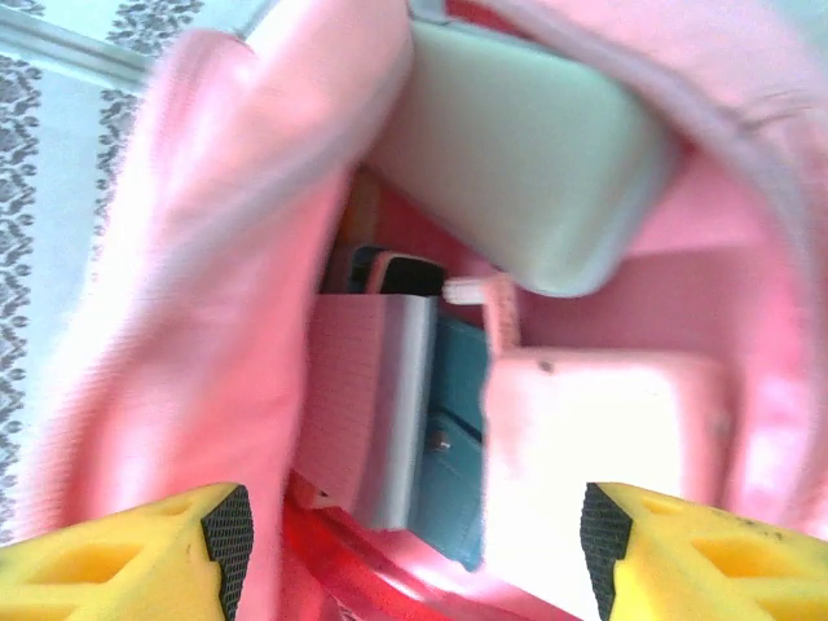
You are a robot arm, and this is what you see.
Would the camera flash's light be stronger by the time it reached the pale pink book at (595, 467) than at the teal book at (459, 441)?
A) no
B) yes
B) yes

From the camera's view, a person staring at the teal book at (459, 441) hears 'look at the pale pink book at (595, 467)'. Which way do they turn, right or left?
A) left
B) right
B) right

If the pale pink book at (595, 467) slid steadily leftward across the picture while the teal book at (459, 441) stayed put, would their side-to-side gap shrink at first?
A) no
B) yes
B) yes

